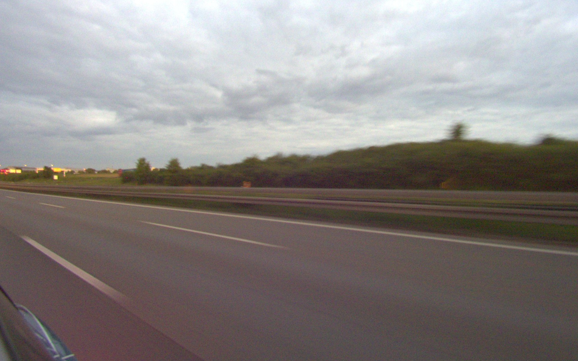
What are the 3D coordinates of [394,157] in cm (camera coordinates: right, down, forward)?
(1409, -295, 4091)

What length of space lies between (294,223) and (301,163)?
44.3m

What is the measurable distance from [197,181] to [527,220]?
62.6 metres

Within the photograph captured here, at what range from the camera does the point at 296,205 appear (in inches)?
496

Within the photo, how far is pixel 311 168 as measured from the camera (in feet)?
158

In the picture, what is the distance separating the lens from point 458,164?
3507 cm

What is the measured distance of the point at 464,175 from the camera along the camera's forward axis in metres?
38.7

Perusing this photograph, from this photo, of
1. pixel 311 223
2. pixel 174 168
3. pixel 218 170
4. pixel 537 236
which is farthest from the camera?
pixel 174 168

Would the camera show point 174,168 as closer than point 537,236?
No

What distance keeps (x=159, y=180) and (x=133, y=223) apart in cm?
7129

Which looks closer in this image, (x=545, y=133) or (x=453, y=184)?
(x=453, y=184)

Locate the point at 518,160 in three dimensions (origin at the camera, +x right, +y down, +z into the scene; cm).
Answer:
(2383, -207, 3192)

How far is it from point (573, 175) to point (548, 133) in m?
12.9

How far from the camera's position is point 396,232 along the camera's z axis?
30.1 feet

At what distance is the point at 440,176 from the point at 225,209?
3368 centimetres

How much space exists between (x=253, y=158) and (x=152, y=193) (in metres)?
34.5

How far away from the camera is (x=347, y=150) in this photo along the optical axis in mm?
51247

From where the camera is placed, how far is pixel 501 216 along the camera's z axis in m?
8.03

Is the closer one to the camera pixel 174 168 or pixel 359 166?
pixel 359 166

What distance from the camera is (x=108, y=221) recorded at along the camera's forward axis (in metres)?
11.9

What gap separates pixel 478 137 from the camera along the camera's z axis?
3971 centimetres

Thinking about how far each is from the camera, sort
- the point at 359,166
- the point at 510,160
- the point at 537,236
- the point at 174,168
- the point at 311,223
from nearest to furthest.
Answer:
1. the point at 537,236
2. the point at 311,223
3. the point at 510,160
4. the point at 359,166
5. the point at 174,168

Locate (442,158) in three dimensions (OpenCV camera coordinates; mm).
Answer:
(18147, -2569, 36376)
